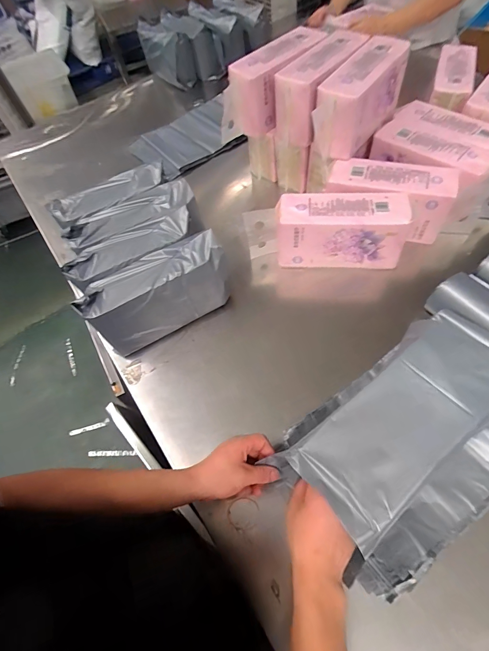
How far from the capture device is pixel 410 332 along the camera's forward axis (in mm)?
548

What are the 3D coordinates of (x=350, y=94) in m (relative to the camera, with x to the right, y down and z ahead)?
(0.200, -0.435, 0.630)

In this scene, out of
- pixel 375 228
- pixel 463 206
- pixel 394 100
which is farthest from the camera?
pixel 394 100

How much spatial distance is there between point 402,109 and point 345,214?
402 mm

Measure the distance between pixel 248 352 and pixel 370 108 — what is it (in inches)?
22.60

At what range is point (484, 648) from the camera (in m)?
0.41

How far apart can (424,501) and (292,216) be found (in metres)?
0.52

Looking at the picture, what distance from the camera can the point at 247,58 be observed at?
75.7 cm

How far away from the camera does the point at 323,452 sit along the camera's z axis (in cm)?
43.8

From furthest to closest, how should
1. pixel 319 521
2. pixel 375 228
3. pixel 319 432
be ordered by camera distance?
1. pixel 375 228
2. pixel 319 432
3. pixel 319 521

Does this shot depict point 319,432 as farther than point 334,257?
No

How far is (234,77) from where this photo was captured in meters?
0.75

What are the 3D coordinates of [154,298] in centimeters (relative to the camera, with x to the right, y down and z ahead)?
(-15.9, -4.7, 59.3)

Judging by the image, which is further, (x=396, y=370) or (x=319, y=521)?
(x=396, y=370)

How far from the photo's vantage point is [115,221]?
2.228ft

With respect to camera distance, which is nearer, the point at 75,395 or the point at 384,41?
the point at 384,41

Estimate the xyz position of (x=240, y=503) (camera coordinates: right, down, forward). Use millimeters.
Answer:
(-6, 279, 523)

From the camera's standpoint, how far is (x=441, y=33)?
126.6cm

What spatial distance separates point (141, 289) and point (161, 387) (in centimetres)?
18.6

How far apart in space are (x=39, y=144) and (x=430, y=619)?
6.067 feet

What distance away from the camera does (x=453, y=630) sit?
16.62 inches

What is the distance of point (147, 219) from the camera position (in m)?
0.68

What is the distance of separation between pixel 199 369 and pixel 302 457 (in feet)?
0.85
